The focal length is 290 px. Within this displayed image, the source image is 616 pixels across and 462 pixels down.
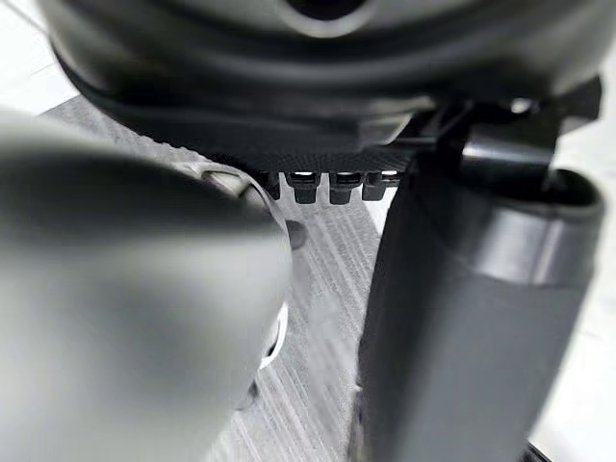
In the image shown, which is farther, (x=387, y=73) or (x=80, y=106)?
(x=80, y=106)

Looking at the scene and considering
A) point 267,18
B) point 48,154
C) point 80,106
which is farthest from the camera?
point 80,106

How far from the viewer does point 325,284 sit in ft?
1.97

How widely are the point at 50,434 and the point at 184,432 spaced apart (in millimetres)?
34

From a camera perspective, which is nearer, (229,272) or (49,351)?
(49,351)

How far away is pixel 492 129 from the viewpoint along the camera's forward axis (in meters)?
0.04

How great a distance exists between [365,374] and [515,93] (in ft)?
0.21

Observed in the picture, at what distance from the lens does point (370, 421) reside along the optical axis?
64 millimetres

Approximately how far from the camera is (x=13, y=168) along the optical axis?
2.42 inches

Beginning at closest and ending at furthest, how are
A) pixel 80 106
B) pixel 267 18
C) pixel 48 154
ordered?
1. pixel 267 18
2. pixel 48 154
3. pixel 80 106

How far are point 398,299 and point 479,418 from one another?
0.080 ft

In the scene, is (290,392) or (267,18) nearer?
(267,18)

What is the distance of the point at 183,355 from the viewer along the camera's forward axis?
0.07m

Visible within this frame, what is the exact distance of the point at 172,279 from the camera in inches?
2.53

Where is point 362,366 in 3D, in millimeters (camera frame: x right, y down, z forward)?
(10, 30, 71)

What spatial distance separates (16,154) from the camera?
0.209 feet

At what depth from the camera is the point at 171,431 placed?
69 millimetres

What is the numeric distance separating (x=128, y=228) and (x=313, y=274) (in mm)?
540

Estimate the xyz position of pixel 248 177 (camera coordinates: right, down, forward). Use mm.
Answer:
(-28, -27, 113)

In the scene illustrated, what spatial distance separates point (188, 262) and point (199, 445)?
0.06 meters

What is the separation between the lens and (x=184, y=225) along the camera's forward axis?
70 mm

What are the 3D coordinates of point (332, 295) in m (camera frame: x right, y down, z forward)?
(0.025, 0.106, 0.603)

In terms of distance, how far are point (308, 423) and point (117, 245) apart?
670mm
